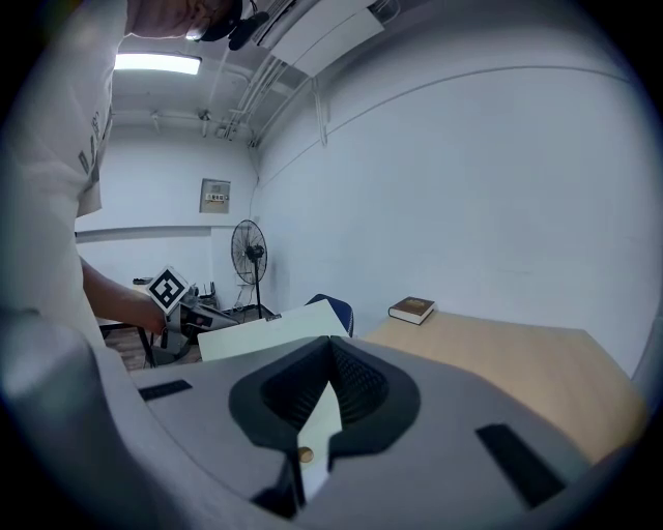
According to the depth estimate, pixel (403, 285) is 86 centimetres from the camera.
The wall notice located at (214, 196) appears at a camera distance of 202 centimetres.
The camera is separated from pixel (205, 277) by 205 centimetres.
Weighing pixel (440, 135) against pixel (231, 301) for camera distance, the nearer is pixel (440, 135).
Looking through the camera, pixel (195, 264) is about 193 centimetres away.
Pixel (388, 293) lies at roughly 93 centimetres from the camera.
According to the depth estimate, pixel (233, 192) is 222 centimetres from the camera.
